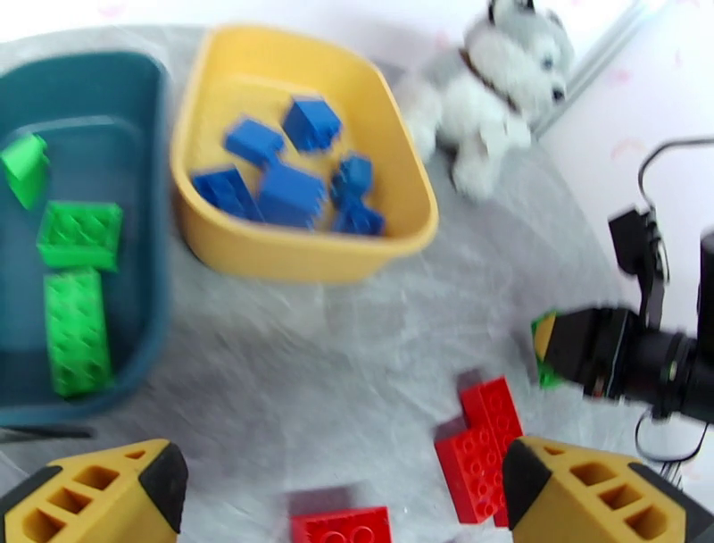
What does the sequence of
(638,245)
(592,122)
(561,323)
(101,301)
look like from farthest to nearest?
(592,122), (561,323), (638,245), (101,301)

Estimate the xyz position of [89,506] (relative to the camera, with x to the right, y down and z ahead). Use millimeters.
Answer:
(-53, 46, 50)

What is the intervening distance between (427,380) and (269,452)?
11.8 cm

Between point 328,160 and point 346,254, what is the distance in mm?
138

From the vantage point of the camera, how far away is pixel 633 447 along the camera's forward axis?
12.73 inches

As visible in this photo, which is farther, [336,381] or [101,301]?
[336,381]

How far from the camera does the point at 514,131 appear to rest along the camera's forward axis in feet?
1.038

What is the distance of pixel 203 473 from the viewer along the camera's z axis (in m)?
0.161

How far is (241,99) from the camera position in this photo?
0.986ft

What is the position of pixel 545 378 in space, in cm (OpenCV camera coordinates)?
(17.2, 8.5, 28.4)

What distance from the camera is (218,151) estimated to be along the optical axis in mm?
261

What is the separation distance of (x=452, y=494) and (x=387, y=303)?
142 millimetres

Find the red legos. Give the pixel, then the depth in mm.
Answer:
(481, 438), 217 mm

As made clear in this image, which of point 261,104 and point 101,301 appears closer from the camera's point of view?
point 101,301

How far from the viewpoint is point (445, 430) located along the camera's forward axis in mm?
234

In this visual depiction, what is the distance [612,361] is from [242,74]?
387 millimetres

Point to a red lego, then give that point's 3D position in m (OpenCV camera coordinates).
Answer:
(341, 525), at (-0.003, 0.123, 0.158)

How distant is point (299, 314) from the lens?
23.1 centimetres

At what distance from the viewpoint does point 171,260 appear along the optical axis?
8.27 inches
